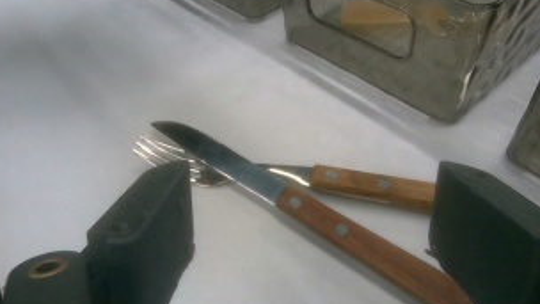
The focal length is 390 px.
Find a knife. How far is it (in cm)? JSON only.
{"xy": [404, 269], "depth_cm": 16.6}
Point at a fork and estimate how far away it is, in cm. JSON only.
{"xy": [400, 192], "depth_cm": 19.0}
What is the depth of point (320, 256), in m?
0.186
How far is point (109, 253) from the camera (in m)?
0.065
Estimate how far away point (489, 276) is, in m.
0.078
